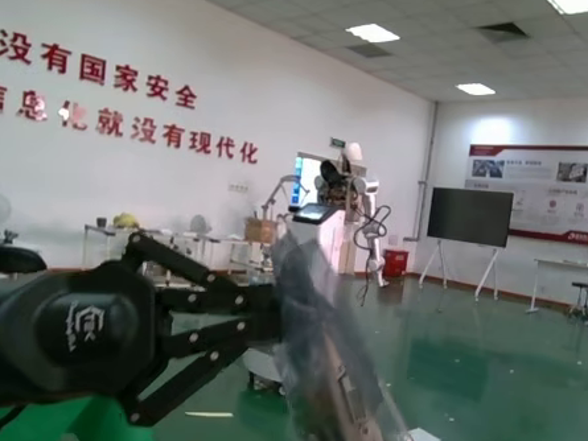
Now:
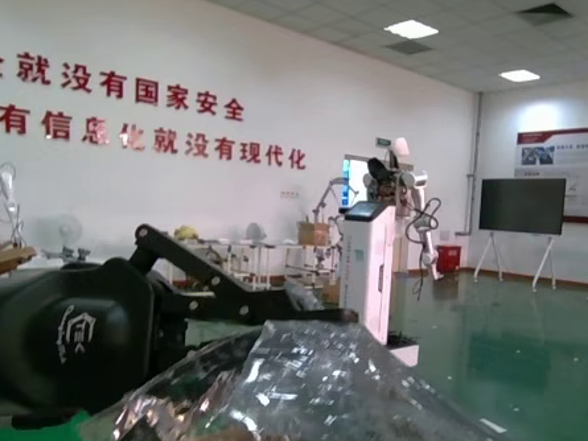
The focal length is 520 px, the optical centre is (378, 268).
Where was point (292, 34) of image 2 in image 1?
[252, 26]
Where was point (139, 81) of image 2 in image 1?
[85, 57]
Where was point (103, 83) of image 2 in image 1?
[45, 56]
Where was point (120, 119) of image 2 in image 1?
[62, 95]
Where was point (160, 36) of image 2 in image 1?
[111, 12]
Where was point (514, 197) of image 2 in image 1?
[463, 207]
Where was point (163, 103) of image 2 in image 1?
[110, 83]
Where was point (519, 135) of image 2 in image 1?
[472, 147]
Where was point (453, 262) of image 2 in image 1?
[400, 266]
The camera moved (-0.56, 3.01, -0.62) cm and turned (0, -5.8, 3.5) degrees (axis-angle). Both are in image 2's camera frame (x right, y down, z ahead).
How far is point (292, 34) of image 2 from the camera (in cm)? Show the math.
Same point in image 1: (252, 26)
Lens distortion: small
Without the rotation = (252, 26) rotated by (0, 5.8, -3.5) degrees = (292, 37)
Disparity in y = 37 - 34 = 3 px, too small to triangulate
Estimated depth ≈ 650.5 cm
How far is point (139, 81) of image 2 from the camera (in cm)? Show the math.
Same point in image 1: (85, 57)
Lens distortion: small
Without the rotation = (85, 57) rotated by (0, 5.8, -3.5) degrees = (139, 83)
Disparity in y = 83 - 81 = 2 px, too small to triangulate
Estimated depth ≈ 551.4 cm
